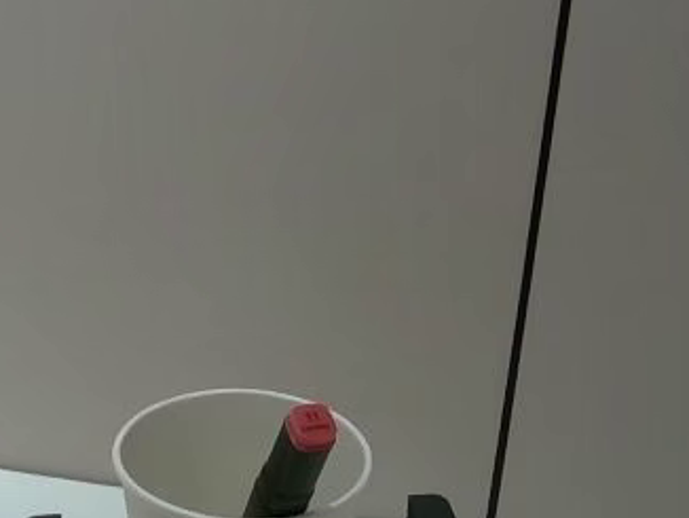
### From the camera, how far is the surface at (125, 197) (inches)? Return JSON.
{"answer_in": 15.6}

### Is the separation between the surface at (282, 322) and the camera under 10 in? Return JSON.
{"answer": false}

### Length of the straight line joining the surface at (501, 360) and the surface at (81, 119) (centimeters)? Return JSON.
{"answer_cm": 22.9}

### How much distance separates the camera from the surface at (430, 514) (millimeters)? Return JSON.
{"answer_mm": 161}

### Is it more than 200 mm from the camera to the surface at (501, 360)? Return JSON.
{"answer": true}

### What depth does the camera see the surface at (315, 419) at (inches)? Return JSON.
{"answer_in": 9.1}

